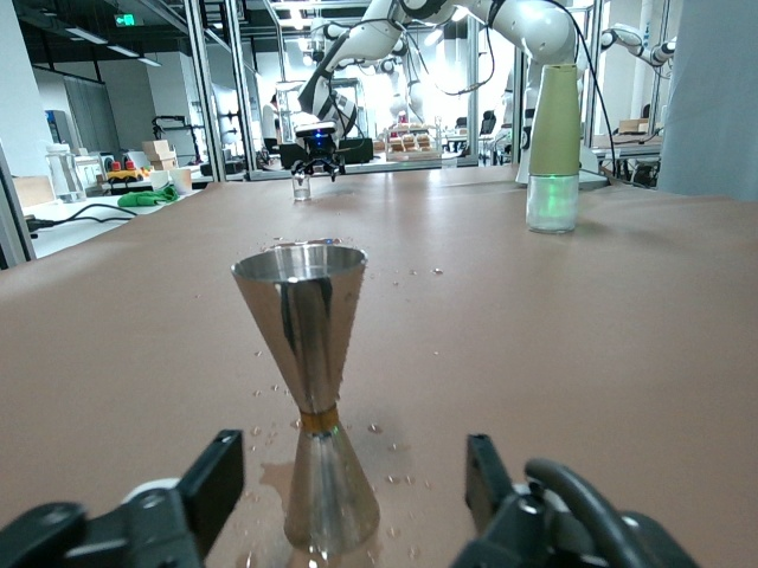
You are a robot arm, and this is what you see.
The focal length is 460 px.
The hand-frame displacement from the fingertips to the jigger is 1.6 cm to the left, 6.3 cm up and 1.2 cm back.
